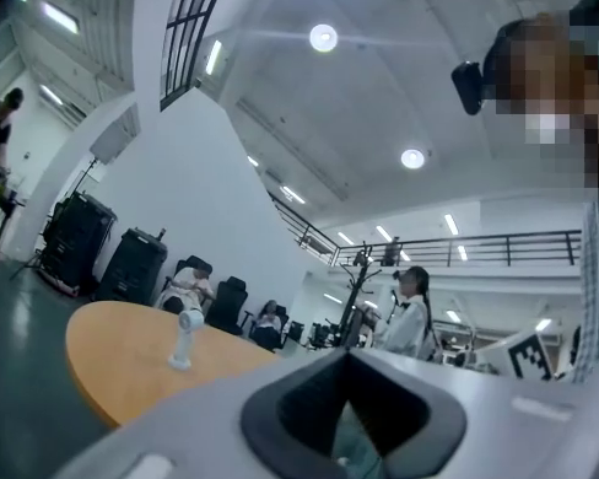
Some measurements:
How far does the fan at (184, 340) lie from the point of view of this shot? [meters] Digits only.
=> 0.43
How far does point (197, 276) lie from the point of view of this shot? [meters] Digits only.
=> 2.30
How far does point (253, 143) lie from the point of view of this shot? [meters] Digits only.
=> 5.99
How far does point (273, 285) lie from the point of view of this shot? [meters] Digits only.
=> 3.06
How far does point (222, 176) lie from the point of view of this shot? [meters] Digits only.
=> 2.82
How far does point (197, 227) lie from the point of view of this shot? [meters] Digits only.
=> 2.57
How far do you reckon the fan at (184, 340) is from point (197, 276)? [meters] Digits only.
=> 2.13
